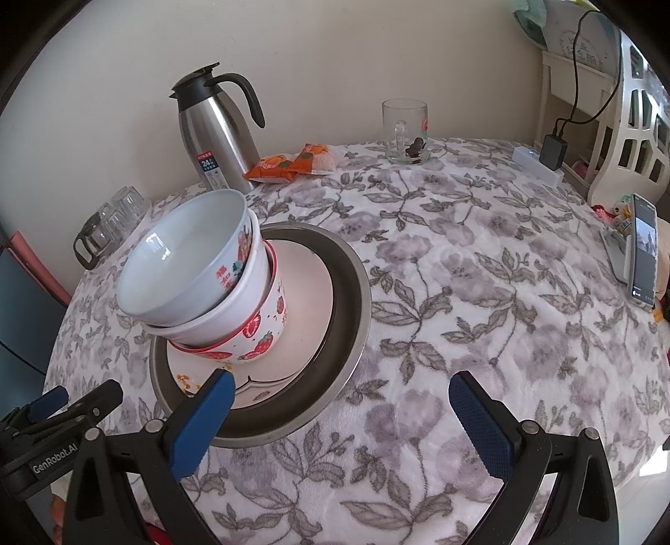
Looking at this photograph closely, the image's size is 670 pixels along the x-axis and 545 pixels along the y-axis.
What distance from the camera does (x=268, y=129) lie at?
48.5cm

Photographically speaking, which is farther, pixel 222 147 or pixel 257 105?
pixel 222 147

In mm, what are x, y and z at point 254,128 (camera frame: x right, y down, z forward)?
(-195, -384, 477)

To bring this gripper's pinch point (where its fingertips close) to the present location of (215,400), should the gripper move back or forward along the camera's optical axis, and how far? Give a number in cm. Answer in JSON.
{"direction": "back", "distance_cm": 4.3}

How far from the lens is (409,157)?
405mm

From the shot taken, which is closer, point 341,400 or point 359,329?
point 359,329

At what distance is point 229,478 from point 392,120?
538 millimetres

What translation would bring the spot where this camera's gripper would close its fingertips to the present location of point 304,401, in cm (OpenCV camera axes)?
(-2.5, 3.5, 3.4)

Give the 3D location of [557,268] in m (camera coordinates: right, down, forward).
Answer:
(0.283, -0.035, 0.245)

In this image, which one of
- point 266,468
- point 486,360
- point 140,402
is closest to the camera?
point 266,468

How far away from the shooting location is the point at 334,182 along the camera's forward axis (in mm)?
408

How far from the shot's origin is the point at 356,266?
0.718ft

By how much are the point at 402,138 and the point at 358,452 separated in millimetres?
448

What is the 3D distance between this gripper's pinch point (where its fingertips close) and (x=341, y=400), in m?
0.106

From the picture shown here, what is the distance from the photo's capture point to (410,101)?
0.364 m

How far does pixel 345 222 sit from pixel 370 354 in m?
0.193

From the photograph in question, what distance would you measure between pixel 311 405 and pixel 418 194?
33.1cm

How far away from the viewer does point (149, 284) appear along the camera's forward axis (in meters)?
0.157

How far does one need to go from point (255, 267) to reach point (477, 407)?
139 mm

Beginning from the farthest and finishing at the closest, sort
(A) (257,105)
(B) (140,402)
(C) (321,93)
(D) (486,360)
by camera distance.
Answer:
(C) (321,93) → (A) (257,105) → (B) (140,402) → (D) (486,360)

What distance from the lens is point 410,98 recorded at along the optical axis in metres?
0.430

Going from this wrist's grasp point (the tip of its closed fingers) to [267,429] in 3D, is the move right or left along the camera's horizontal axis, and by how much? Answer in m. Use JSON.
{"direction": "left", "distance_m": 0.050}

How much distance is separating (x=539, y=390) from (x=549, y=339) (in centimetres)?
5.8

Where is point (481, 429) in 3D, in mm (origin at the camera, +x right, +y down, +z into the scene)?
(51, 48, 73)

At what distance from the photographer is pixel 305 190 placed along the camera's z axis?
40.2cm

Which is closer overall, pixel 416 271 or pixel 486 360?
pixel 486 360

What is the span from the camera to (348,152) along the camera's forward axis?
47.6 centimetres
